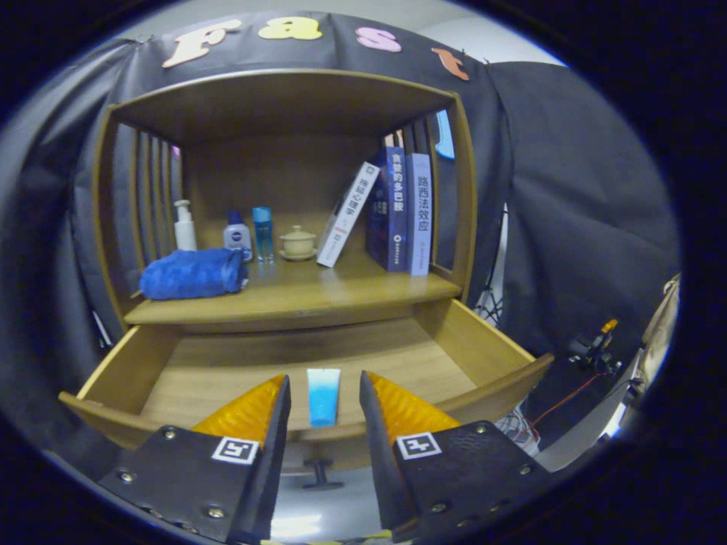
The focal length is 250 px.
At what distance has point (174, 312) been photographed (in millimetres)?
270

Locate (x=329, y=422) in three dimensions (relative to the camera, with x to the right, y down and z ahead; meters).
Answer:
(-0.032, 0.201, 0.239)

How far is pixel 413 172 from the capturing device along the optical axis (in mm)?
396

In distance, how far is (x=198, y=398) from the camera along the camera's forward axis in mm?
246

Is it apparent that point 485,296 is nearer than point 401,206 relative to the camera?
No

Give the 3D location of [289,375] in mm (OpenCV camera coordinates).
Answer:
(-105, 175, 328)

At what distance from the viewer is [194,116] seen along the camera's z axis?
0.29 meters

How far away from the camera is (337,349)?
1.305ft

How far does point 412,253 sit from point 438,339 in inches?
7.17

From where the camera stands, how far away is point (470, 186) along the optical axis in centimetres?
34.2

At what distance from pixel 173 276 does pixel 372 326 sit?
36.6 cm

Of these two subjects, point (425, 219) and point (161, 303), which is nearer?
point (161, 303)

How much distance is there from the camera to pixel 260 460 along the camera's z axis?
53 millimetres

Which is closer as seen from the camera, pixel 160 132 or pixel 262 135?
pixel 160 132

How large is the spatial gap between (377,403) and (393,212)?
39.2 cm

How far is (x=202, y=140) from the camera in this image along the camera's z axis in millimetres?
438

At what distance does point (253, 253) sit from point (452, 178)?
71.9 centimetres

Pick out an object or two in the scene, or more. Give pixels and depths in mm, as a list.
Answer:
- worktop [319, 291]: 366 mm
- lidded cup [297, 243]: 523 mm
- pump bottle [184, 227]: 436 mm
- open drawer [213, 371]: 308 mm
- rolled blue towel [191, 274]: 308 mm
- small blue tube [323, 396]: 282 mm
